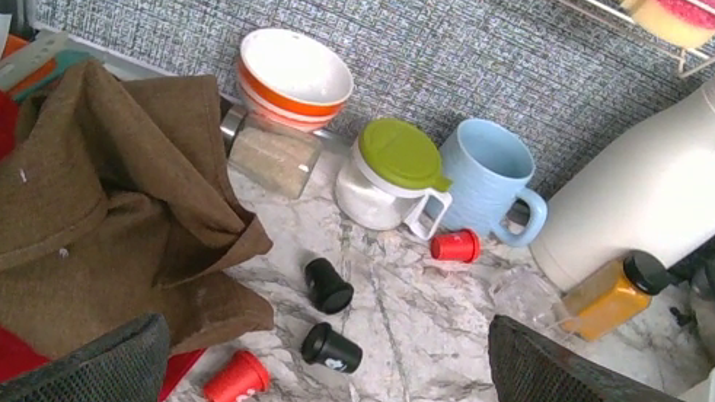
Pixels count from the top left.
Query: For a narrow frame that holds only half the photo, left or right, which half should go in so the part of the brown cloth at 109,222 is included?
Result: Left
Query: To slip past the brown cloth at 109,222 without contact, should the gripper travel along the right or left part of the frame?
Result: Right
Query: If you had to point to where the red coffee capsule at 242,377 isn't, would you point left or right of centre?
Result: Right
